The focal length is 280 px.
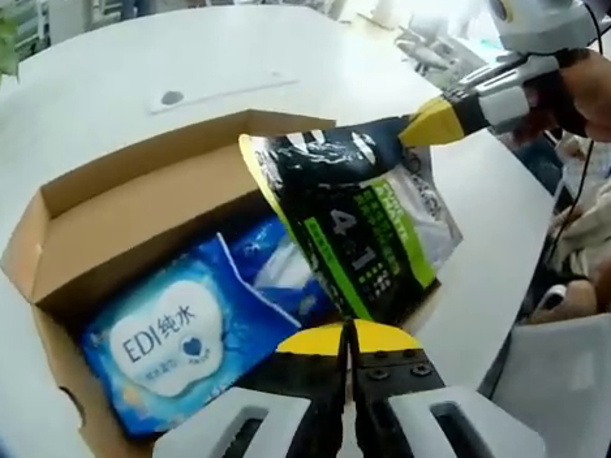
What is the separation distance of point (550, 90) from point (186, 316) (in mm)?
301

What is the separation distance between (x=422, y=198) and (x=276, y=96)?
36.2 centimetres

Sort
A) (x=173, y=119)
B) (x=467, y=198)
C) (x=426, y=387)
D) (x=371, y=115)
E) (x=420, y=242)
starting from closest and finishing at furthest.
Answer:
(x=426, y=387) < (x=420, y=242) < (x=173, y=119) < (x=467, y=198) < (x=371, y=115)

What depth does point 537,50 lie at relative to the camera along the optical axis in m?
0.103

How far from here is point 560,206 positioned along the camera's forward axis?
1072mm

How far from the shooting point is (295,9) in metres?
0.831

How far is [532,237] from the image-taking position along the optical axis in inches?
15.69

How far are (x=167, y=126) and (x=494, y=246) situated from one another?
538mm

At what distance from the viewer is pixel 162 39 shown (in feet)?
1.646

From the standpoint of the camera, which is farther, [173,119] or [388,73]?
[388,73]

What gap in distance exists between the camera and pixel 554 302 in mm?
554

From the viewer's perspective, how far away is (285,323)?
0.193 m

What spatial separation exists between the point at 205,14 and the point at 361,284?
3.058 ft

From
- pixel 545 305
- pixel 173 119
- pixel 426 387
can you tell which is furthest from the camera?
pixel 545 305

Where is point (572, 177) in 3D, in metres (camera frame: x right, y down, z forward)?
(1.482, -0.249, 0.974)

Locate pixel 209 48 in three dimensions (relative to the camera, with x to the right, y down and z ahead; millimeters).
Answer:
(-240, -398, 504)

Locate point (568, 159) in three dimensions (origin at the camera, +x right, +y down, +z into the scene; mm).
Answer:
(1458, -356, 971)

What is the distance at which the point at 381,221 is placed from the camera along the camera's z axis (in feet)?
0.499

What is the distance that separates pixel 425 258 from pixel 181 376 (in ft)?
0.653

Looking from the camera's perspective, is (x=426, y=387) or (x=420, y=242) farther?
(x=420, y=242)

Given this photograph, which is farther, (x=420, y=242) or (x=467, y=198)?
(x=467, y=198)

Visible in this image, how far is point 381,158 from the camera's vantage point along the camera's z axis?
0.551 feet

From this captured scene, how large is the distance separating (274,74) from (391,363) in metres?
0.547
